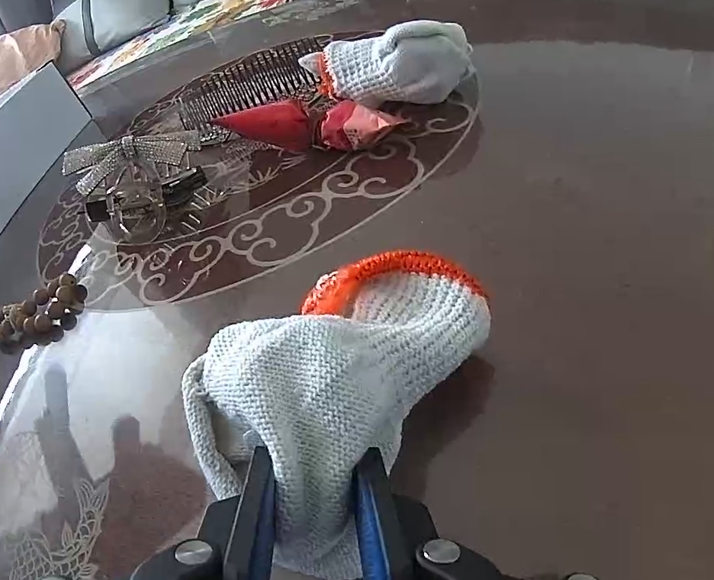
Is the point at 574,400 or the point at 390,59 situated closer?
the point at 574,400

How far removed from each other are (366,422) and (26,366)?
235 millimetres

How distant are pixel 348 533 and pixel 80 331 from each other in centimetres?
20.3

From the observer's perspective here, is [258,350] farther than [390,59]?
No

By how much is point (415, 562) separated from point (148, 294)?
0.21 m

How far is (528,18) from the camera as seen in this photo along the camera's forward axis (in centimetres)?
33.2

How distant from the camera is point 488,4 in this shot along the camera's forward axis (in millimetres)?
372

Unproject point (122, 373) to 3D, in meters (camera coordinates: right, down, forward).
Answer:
(-0.111, 0.038, 0.201)

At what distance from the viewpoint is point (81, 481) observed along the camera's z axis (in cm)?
16.7

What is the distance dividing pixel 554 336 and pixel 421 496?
0.07 metres

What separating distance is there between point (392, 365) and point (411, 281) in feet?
0.11

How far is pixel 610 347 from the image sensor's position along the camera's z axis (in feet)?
0.47

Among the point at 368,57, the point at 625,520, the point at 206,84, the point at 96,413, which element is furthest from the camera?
the point at 206,84

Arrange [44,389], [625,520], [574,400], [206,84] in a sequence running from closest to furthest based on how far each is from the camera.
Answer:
[625,520]
[574,400]
[44,389]
[206,84]

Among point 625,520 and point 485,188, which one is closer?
point 625,520

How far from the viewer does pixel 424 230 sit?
0.20 m

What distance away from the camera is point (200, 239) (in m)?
0.25

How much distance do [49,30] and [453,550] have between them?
187.5 cm

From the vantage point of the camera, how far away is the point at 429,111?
26.6 centimetres

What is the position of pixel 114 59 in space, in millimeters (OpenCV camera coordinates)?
(-669, -686, 1106)

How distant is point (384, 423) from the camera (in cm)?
11.5

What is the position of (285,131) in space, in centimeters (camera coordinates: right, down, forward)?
(-3.9, -9.1, 25.6)

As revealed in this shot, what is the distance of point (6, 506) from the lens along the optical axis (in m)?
0.17
